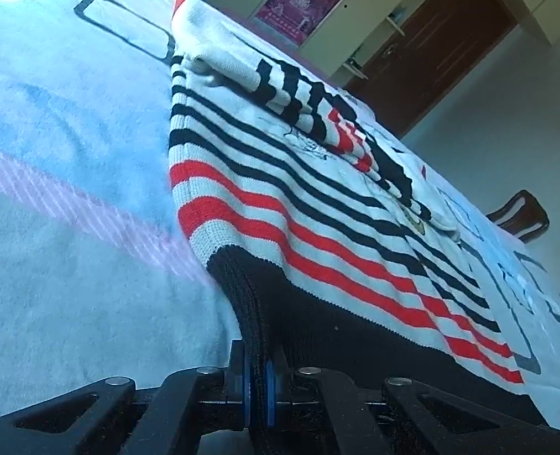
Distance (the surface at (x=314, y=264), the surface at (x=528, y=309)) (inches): 25.7
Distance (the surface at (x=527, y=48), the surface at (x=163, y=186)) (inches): 155.7
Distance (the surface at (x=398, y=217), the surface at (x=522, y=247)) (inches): 35.1
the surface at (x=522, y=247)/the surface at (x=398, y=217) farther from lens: surface at (x=522, y=247)
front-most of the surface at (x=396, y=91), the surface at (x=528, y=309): surface at (x=528, y=309)
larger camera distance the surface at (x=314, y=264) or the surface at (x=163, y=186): surface at (x=314, y=264)
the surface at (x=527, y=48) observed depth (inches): 117.9
